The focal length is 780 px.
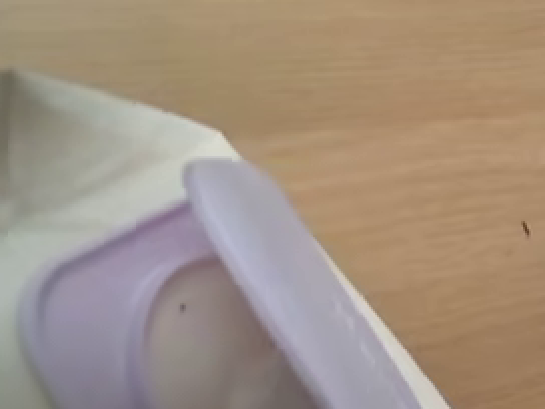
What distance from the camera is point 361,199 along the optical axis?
28.5cm

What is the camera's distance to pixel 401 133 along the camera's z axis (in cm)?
30.3

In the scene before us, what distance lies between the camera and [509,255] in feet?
0.973

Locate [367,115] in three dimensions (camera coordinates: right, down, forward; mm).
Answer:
(37, -34, 301)

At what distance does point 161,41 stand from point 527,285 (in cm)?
16.4

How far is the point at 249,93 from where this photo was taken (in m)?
0.288

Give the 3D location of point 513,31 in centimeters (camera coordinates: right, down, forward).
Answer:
(11.0, -8.0, 34.9)

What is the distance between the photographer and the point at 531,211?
0.309 m

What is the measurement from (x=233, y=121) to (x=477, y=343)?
119mm

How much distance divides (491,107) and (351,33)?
0.067 metres

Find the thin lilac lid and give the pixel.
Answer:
(355, 375)

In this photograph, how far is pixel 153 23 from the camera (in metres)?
0.287

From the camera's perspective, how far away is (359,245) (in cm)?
27.6

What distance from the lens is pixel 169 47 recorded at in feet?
0.934
